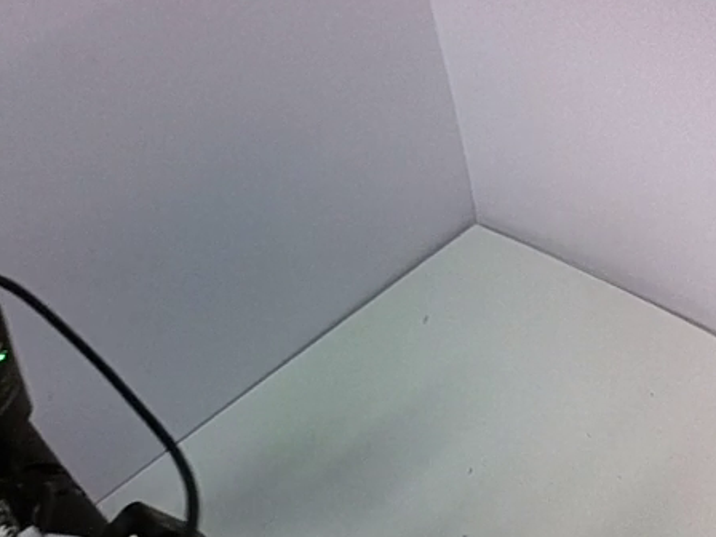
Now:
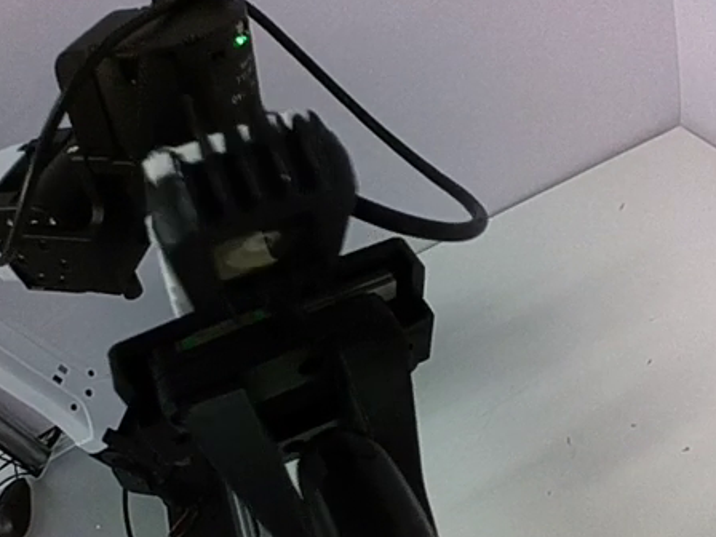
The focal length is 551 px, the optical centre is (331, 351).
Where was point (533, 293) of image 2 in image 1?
[348, 424]
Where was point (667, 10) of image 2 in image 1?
[449, 117]
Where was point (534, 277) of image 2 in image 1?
[348, 407]
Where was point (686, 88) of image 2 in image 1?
[477, 187]
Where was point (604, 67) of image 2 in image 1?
[392, 186]
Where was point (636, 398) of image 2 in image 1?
[463, 509]
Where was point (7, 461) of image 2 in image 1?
out of view
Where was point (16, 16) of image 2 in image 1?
out of view
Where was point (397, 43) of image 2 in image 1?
[182, 205]
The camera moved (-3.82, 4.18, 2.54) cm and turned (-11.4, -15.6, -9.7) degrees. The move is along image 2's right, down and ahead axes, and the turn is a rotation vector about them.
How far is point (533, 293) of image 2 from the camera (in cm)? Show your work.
Match in image 1: (348, 424)
Lens distortion: too large to triangulate
Depth by eye: about 57.6 cm
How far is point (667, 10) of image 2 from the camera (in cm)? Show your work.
Match in image 1: (449, 117)
Lens distortion: too large to triangulate
Depth by eye: about 52.4 cm
